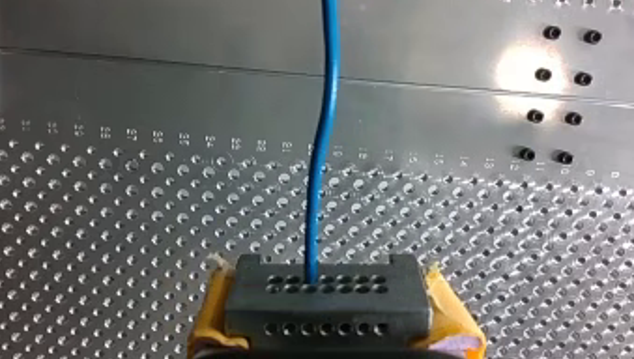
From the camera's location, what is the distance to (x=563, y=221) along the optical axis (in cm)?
45.7

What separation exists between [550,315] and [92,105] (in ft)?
1.350

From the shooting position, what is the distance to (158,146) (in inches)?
17.35

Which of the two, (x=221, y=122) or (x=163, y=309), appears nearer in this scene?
(x=221, y=122)

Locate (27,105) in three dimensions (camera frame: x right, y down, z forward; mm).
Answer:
(-219, -56, 432)

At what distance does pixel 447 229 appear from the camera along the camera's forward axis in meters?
0.459

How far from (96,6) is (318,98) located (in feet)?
0.567

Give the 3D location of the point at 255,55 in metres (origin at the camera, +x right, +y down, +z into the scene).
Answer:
(-0.046, -0.092, 0.423)

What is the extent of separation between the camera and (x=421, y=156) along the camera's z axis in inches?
17.45

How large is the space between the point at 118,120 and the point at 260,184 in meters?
0.118

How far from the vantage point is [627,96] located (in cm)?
43.2

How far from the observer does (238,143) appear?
0.440 m

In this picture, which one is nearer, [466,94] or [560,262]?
[466,94]

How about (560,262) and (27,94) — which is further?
(560,262)

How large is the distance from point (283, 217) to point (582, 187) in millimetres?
240

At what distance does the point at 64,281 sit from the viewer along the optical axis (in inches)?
18.45

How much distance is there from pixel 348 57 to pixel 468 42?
88mm

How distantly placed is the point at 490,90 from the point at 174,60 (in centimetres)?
23.8

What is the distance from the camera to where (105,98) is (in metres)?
0.431

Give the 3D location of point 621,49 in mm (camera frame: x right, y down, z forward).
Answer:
(225, -96, 423)

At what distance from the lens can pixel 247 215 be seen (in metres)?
0.456
